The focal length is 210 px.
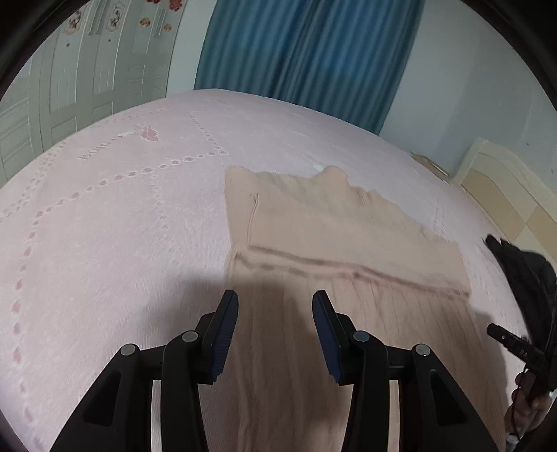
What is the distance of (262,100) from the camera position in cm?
103.9

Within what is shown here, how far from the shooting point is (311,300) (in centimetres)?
17.3

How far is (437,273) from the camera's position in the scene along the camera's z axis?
0.741 feet

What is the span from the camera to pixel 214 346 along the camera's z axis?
6.9 cm

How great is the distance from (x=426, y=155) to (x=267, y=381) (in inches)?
102.17

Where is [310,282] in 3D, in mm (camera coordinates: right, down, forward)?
(31, 36, 185)

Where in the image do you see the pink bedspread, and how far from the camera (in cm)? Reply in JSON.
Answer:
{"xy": [104, 226], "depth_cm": 17.4}

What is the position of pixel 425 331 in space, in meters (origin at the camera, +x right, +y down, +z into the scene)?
(0.159, 0.096, 0.171)

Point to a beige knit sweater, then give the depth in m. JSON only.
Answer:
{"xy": [323, 236], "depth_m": 0.208}

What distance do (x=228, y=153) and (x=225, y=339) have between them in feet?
1.150

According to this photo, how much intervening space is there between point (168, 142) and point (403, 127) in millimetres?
2230

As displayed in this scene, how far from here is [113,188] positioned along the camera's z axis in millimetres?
219

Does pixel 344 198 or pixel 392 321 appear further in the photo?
pixel 344 198

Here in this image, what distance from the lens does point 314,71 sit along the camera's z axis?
4.713 feet

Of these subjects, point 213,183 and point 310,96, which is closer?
point 213,183

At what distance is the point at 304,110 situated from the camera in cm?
113.4

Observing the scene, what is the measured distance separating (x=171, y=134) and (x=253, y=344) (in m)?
0.448

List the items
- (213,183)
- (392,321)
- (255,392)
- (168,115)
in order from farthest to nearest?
(168,115) > (213,183) > (392,321) > (255,392)

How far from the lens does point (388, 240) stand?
247 millimetres
